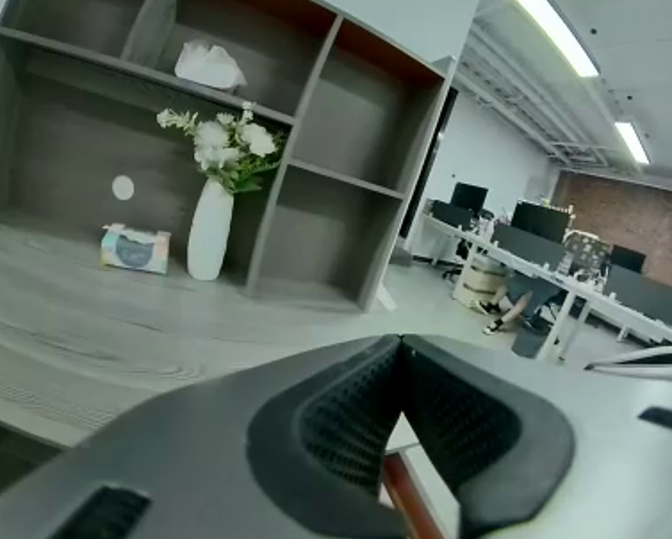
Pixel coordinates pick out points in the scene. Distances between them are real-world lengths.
dist the spot at pixel <232, 186> to the spot at pixel <450, 154> = 3.56 meters
the spot at pixel <450, 154> z-depth = 3.23 meters
the spot at pixel <614, 38> to the spot at pixel <179, 372> depth separation = 0.57 meters
camera-to-spot at pixel <496, 127> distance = 3.20 meters
nearest pick (the spot at pixel <232, 186>, the spot at pixel <537, 225>) = the spot at pixel <232, 186>
the spot at pixel <539, 97> camera range = 2.27 meters
